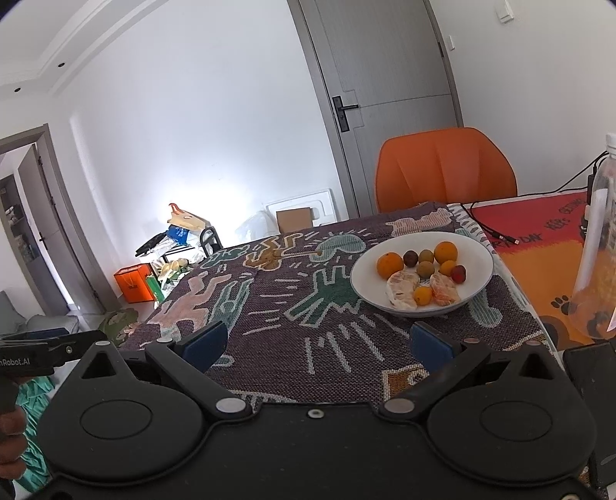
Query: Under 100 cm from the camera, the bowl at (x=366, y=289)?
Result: Yes
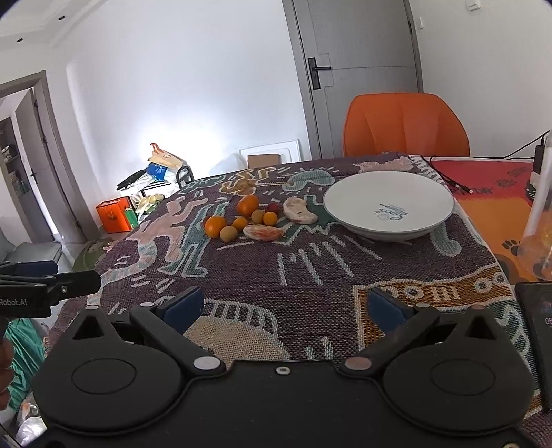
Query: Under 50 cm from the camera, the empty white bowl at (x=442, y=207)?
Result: Yes
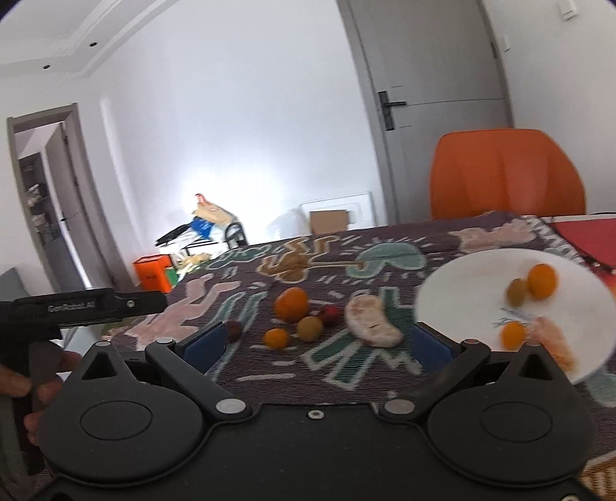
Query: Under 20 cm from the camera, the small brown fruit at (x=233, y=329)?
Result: No
